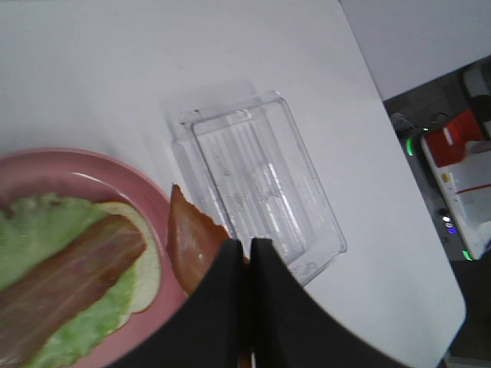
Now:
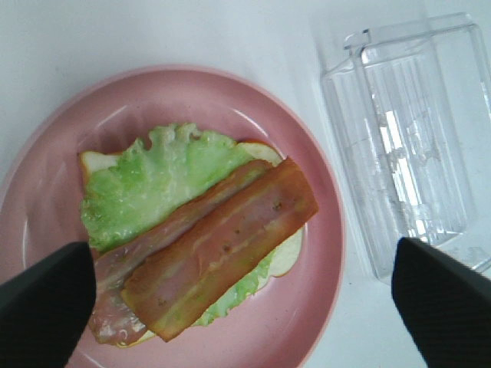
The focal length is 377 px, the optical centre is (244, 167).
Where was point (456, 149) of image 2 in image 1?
[290, 188]
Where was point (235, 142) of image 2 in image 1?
[93, 203]
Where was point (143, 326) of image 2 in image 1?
out of view
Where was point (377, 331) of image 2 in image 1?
hidden
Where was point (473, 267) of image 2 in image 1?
[304, 279]
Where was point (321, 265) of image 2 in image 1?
[179, 296]
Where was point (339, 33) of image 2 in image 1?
[184, 108]
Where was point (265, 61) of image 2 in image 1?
[121, 135]
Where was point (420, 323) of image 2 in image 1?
on the gripper
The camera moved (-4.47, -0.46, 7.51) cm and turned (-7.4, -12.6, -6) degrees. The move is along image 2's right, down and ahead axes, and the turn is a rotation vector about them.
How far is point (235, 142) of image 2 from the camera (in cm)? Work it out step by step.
Match in image 1: (93, 203)
Lens distortion: small
With the camera's turn undone = (93, 203) rotated by (7.4, 12.6, 6) degrees = (183, 143)
Shift in x = 183 − 235 = -52 px
Pixels from centre = 183 − 244 = -61 px
Depth = (focal length × move right − pixels from centre × move ahead) / shift = (377 × (-4.47) − (-61) × 7.51) / (-52) = (-1685.19 − (-458.11)) / (-52) = -1227.08 / (-52) = 23.6 cm
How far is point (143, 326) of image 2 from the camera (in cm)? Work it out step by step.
Match in image 1: out of view, so can't triangulate
Depth ≈ 20.6 cm
